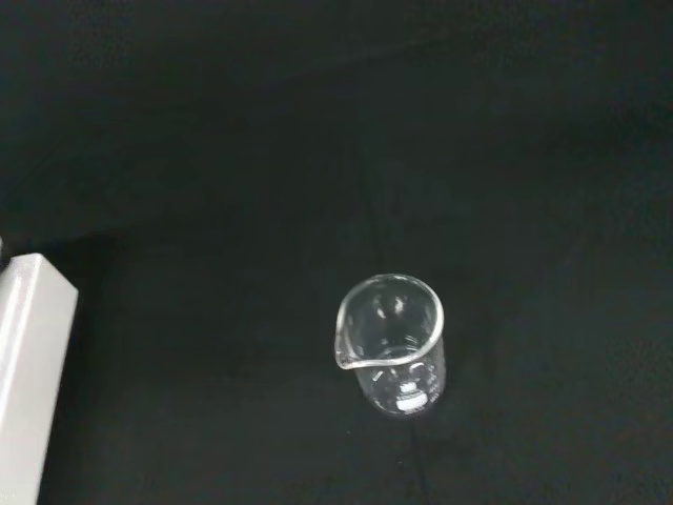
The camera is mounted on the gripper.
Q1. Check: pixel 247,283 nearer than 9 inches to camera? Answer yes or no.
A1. No

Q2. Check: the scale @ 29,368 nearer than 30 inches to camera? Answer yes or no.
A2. Yes

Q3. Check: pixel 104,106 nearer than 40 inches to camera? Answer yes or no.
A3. Yes

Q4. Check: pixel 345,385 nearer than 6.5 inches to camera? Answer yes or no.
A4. No

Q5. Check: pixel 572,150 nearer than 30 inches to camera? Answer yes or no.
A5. Yes

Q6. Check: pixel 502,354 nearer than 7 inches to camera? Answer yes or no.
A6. No

